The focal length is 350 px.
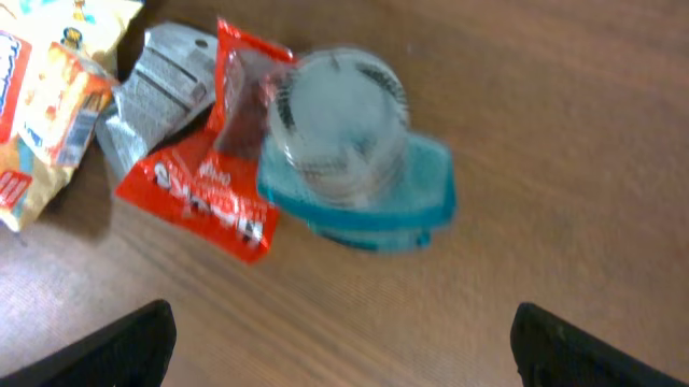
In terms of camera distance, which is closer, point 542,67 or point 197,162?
point 197,162

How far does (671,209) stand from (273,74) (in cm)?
27.4

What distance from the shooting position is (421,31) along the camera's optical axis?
0.28m

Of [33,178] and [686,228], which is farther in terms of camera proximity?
[33,178]

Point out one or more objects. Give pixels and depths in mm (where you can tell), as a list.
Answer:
- red packet [205,194]: 219 mm
- clear lid [355,161]
- silver packet [162,91]: 257 mm

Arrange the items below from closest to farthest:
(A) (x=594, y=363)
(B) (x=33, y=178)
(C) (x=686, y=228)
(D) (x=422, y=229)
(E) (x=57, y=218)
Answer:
(A) (x=594, y=363) < (D) (x=422, y=229) < (C) (x=686, y=228) < (B) (x=33, y=178) < (E) (x=57, y=218)

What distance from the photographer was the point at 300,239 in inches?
9.89

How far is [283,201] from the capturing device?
123 mm

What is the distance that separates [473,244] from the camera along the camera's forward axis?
0.771 feet

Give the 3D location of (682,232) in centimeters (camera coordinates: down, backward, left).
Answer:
(2.6, -22.1, -21.7)

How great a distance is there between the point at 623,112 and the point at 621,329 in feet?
0.48

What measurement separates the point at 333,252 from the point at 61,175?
0.721ft

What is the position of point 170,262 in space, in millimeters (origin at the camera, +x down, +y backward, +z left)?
(53, -260, 127)

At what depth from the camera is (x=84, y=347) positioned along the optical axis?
6.6 centimetres

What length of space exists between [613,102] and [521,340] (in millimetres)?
236

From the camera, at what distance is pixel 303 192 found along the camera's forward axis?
0.393 feet

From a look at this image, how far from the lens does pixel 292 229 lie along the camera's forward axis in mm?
254

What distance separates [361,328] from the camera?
23.2 centimetres
